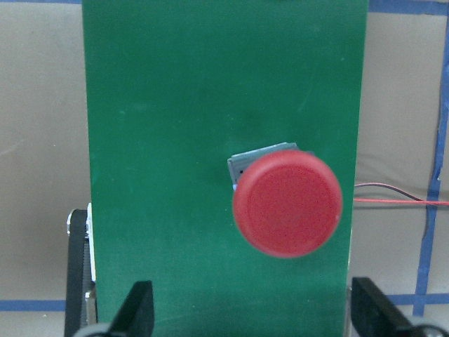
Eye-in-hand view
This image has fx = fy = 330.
- How far does the red button lie from the point of view of this shot?
- 13.7 centimeters.
- From this photo, how wide is the red button?
- 4.7 centimeters.
